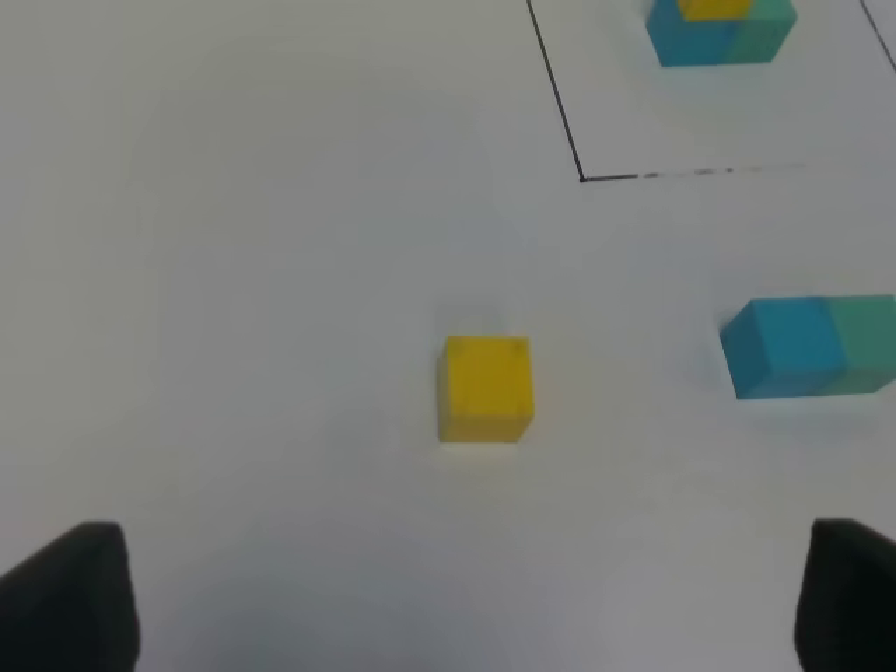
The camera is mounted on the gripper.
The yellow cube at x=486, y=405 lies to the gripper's right.
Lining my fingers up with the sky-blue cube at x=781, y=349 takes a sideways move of 0.161 m to the right.
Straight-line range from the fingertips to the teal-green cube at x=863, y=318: 0.379 m.
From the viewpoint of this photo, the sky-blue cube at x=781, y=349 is 0.426 m away.
